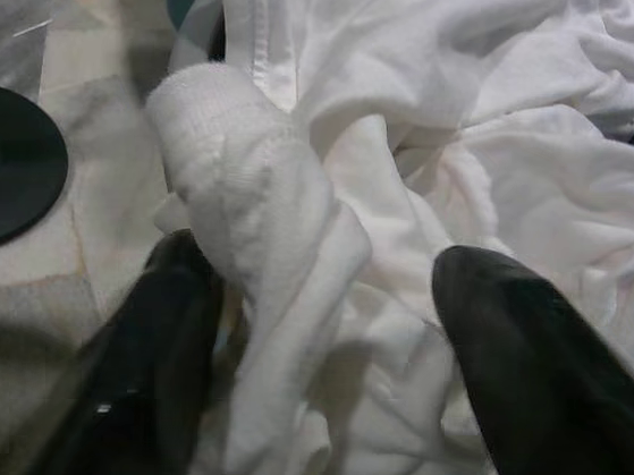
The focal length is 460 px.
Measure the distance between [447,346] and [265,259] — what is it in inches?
2.09

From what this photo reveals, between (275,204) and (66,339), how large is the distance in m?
0.725

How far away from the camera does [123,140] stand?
825 millimetres

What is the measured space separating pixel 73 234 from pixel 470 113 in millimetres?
716

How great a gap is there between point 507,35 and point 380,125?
11.0 cm

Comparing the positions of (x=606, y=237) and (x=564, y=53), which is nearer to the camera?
(x=606, y=237)

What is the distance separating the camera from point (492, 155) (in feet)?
0.582

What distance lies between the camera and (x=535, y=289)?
7.6 cm

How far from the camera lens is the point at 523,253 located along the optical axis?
16.5cm

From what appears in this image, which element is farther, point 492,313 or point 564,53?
point 564,53

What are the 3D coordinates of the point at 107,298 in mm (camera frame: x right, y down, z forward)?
(-334, 97, 712)

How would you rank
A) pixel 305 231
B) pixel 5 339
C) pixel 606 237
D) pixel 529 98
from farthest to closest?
1. pixel 5 339
2. pixel 529 98
3. pixel 606 237
4. pixel 305 231

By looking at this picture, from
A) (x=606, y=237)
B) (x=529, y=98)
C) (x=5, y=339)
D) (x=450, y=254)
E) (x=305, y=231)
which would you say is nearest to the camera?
(x=305, y=231)

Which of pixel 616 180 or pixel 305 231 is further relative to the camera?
pixel 616 180

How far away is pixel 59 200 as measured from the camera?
2.445 feet

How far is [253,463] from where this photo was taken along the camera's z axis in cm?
7.1

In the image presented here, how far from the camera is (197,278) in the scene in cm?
7.0

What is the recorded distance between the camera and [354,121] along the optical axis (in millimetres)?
146

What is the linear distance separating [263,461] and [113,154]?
839 mm

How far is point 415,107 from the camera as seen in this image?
0.159m

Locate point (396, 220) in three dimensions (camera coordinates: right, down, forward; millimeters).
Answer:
(23, -5, 137)

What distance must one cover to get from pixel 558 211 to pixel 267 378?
0.435 ft

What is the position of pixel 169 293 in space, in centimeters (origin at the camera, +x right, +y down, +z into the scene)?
(-2.2, 0.8, 6.6)
